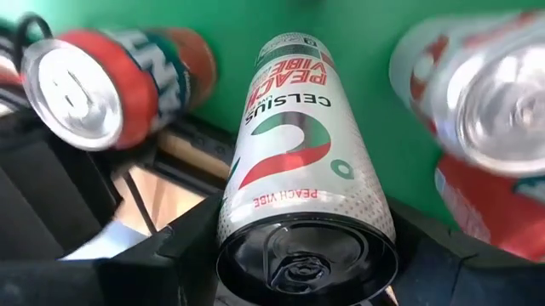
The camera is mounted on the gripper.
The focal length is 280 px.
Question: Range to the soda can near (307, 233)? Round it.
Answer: 7 centimeters.

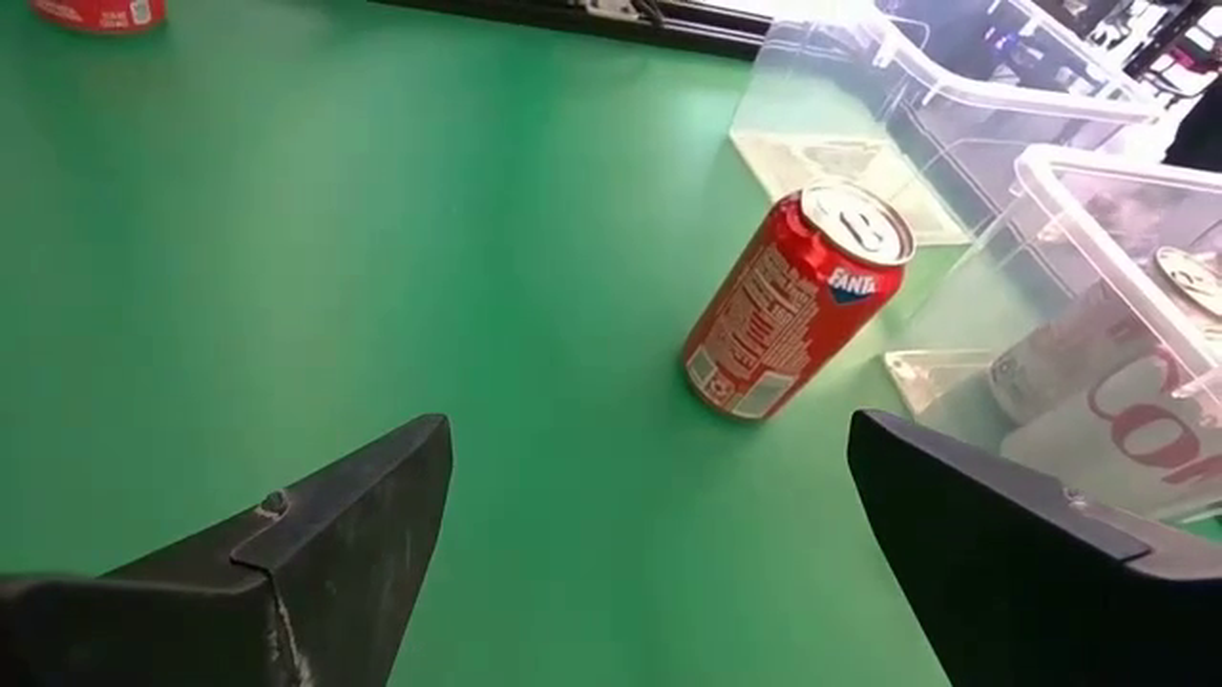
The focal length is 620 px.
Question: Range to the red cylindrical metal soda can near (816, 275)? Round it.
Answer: 26 centimeters.

